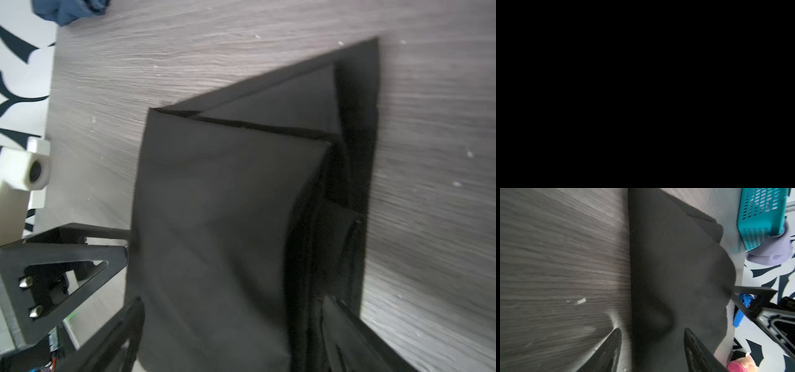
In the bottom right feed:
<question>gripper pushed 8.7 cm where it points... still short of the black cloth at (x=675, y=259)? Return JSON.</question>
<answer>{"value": false}</answer>
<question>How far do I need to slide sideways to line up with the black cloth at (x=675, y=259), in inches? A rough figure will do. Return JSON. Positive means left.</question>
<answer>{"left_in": -1}</answer>
